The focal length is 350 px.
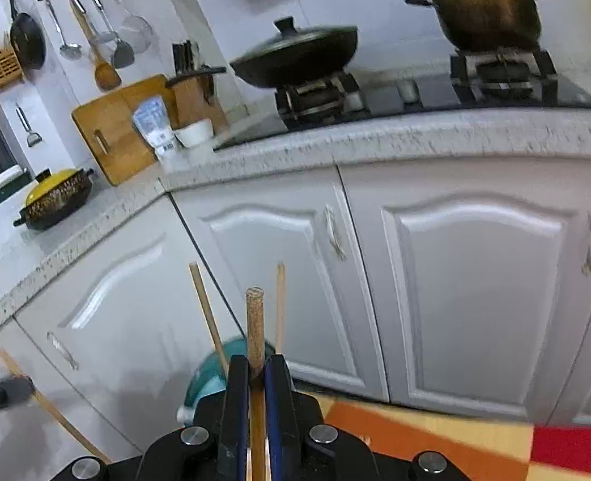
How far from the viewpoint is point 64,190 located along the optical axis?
2.744ft

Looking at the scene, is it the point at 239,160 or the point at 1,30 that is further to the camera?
the point at 1,30

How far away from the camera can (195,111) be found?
40.75 inches

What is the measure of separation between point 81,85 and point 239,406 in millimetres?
1132

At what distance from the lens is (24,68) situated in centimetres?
82.2

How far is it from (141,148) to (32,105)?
48.3 cm

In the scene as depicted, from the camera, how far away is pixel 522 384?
0.586m

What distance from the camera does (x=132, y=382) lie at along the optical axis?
0.711 meters

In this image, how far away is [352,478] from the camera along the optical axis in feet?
0.204

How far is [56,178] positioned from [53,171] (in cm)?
24.2

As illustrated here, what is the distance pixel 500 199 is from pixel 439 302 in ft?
0.763

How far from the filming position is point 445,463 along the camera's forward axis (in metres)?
0.065

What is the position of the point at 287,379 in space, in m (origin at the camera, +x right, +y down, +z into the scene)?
(-0.002, 0.042, 0.101)

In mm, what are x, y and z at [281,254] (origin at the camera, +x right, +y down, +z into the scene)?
(-29, 31, 744)

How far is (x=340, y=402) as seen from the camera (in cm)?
40.9

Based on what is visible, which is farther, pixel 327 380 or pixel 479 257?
pixel 327 380

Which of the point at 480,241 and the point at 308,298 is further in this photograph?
the point at 308,298

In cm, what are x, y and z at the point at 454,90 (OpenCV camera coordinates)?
(30.3, -28.3, 56.4)

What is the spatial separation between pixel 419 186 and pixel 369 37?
0.651 metres

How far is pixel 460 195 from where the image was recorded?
1.561 feet

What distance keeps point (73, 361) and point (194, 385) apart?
0.445 meters
